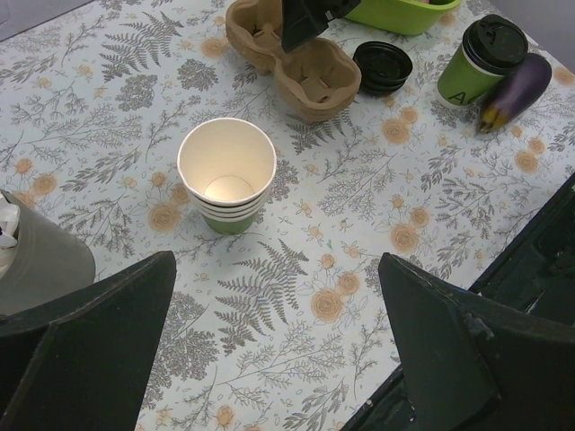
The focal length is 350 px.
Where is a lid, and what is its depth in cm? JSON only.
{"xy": [496, 44], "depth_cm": 47.0}
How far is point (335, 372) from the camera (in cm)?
42.4
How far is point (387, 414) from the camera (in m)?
0.42
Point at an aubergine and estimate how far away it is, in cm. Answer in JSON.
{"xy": [522, 87], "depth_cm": 52.5}
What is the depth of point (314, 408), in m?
0.41
